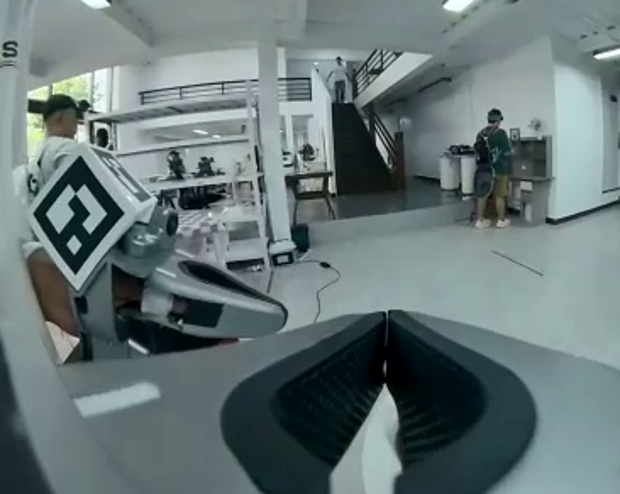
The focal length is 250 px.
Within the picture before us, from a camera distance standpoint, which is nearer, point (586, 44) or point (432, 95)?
point (586, 44)

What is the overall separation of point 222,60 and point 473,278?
8664 millimetres

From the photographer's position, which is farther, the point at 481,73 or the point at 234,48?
the point at 481,73

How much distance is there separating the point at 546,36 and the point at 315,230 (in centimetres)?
432.6

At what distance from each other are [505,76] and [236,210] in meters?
4.419

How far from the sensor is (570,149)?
7.131 feet

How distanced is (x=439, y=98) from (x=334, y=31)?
10.710ft

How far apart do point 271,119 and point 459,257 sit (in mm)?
2713

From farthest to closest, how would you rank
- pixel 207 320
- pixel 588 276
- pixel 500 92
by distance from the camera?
pixel 500 92, pixel 588 276, pixel 207 320

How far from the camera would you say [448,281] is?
2069mm

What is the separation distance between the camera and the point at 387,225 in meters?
3.473

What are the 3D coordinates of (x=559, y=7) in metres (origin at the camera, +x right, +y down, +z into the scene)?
(2.636, -2.639, 1.120)

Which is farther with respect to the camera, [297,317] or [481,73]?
[481,73]

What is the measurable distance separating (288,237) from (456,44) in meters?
3.555

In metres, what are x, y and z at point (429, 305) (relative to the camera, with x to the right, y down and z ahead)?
(0.888, 0.485, 1.848)

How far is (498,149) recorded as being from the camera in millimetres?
2647

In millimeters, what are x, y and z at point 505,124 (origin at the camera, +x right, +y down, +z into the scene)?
(3046, -1893, 2927)

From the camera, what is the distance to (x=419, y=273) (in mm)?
2314

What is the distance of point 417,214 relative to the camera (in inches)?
134.80

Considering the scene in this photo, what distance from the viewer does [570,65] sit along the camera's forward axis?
68.76 inches

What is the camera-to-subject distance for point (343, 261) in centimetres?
289.4

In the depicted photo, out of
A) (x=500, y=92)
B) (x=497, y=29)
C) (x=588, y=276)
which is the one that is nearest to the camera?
(x=588, y=276)

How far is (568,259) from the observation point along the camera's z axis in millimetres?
1743
